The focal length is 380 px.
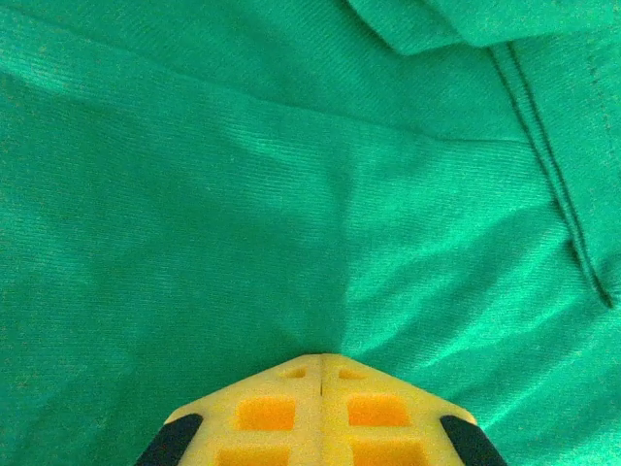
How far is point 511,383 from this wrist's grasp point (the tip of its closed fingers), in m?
0.050

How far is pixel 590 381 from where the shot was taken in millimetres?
106

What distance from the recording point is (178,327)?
0.077m

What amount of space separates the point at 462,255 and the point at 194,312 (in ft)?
0.203

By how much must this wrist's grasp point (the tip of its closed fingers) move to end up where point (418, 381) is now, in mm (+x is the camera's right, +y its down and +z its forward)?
(24, 2, 1)

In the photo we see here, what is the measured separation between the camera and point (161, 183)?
0.249ft

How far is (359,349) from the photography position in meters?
0.087

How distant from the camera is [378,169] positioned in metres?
0.081

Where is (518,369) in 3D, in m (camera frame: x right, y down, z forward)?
(0.053, 0.035, 0.098)

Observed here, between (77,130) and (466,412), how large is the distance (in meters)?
0.088

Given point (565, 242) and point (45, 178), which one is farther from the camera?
point (565, 242)

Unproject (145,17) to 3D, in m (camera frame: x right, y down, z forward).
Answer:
(-0.032, -0.040, 0.070)

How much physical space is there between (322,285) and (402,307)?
0.065 ft

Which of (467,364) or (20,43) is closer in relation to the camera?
(20,43)

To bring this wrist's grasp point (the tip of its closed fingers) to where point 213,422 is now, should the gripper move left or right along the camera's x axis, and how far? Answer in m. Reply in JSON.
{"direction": "left", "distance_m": 0.018}

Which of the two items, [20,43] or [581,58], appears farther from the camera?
[581,58]

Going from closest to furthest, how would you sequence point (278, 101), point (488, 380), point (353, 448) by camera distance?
point (353, 448) < point (278, 101) < point (488, 380)

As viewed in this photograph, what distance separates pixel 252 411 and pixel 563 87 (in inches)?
3.84

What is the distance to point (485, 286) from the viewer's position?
89mm

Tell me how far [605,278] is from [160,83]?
0.117 metres

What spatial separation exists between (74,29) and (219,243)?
1.86 inches

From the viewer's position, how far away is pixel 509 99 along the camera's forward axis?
3.42 inches

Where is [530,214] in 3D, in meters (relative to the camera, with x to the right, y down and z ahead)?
(0.052, -0.005, 0.092)

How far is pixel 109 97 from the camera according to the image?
0.232 ft

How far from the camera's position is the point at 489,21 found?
7.9 cm

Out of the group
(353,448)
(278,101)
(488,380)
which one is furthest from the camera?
(488,380)
